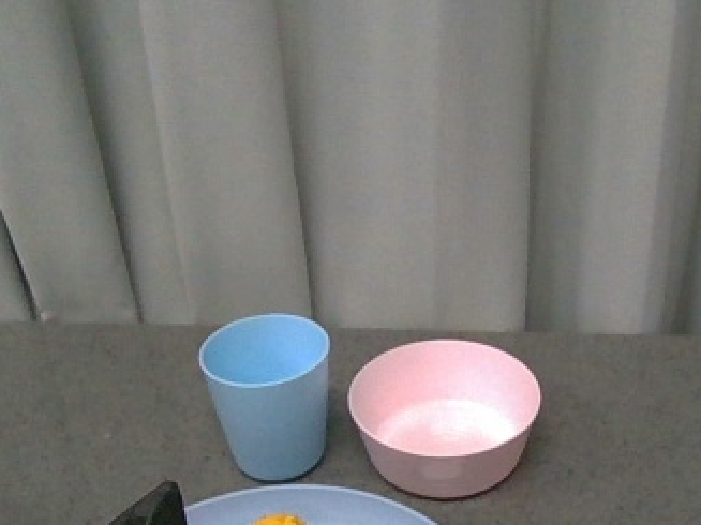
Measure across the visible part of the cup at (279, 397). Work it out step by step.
Real size ≈ 6.6 cm
Endpoints: (213, 397), (326, 397)
Apparent size = 326 − 213 = 113 px
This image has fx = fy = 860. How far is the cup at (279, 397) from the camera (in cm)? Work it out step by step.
Depth = focal length × real size ÷ apparent size = 860 × 6.6 ÷ 113 = 50.2 cm
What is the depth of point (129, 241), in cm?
66.4
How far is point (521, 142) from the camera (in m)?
0.61
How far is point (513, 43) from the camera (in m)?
0.57
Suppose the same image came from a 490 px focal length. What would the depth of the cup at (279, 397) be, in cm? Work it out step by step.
Depth = focal length × real size ÷ apparent size = 490 × 6.6 ÷ 113 = 28.6 cm
